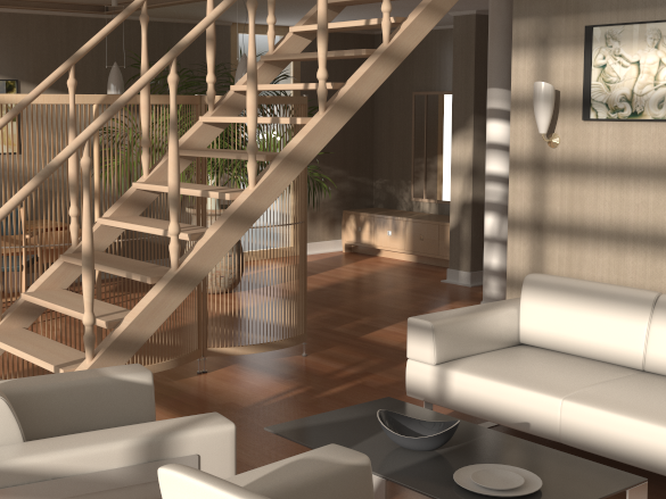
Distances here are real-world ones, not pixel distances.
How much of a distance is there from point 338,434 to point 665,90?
7.85ft

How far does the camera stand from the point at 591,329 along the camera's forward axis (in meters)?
4.85

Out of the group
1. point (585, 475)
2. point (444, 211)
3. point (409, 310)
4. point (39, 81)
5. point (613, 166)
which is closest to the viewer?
point (585, 475)

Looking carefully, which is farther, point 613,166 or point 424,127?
point 424,127

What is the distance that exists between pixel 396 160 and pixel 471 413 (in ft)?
21.8

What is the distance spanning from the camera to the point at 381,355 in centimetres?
649

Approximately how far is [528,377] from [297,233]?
215cm

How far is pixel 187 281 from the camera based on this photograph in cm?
437

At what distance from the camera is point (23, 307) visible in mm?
4857

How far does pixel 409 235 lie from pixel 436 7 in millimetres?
5148

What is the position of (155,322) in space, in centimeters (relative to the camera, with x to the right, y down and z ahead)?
(-76, 31, 428)

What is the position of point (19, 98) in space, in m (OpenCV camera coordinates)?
(-1.58, -0.76, 4.97)

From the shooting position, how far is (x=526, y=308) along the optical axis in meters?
5.13

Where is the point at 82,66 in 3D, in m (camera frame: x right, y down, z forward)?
(-2.23, -1.63, 8.82)

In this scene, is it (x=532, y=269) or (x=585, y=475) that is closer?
(x=585, y=475)

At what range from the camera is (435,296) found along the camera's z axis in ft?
27.9

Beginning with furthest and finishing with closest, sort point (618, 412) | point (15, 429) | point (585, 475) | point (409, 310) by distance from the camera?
point (409, 310) > point (618, 412) > point (585, 475) > point (15, 429)

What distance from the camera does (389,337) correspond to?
700 cm

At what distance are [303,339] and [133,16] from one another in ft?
13.6

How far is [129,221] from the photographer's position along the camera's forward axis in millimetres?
4931

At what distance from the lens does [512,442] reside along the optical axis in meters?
3.94

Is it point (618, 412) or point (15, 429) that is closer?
point (15, 429)

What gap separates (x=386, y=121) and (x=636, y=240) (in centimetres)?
617
